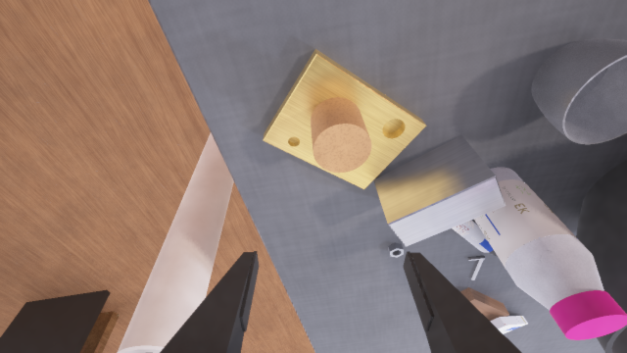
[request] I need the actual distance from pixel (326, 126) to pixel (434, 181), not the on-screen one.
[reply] 8.8 cm
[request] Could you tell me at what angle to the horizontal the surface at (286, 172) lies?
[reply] 0°
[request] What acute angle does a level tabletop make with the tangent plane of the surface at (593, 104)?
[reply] 77°
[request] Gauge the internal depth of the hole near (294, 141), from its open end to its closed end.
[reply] 0.5 cm
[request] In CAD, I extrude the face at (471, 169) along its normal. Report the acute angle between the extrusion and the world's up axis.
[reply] 90°
